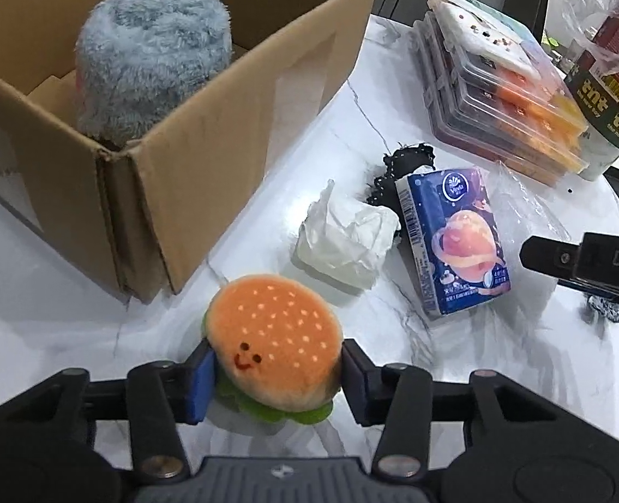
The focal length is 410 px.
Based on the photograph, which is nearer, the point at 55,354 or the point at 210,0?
the point at 55,354

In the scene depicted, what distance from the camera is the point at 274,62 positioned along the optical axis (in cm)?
13.2

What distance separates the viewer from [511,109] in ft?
0.870

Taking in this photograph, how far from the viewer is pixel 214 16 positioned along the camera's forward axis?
0.552ft

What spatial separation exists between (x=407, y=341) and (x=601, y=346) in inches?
6.78

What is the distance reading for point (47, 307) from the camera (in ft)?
0.503

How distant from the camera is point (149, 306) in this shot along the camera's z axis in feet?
0.552

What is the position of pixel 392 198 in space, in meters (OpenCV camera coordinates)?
(0.046, -0.029, 0.218)

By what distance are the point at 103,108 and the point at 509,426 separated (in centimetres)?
19.0

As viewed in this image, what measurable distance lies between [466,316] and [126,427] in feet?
0.590

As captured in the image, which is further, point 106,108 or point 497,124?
point 497,124

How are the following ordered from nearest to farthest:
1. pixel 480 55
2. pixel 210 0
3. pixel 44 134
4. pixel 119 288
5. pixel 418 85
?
pixel 44 134
pixel 119 288
pixel 210 0
pixel 480 55
pixel 418 85

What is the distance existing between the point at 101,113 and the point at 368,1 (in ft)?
0.519

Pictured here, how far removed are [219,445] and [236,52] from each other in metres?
0.252

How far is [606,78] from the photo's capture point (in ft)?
0.865

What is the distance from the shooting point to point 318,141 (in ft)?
0.815

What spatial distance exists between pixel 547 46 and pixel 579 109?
1369mm

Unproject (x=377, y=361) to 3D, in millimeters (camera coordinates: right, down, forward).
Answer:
(33, 52, 186)

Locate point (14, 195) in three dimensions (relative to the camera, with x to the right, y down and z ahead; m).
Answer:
(-0.121, -0.023, 0.135)

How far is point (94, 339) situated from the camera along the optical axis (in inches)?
6.06

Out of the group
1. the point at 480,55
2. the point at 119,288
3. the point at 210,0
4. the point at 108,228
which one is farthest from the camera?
the point at 480,55

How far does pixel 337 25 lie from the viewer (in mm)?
173

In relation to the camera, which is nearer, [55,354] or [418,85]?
[55,354]
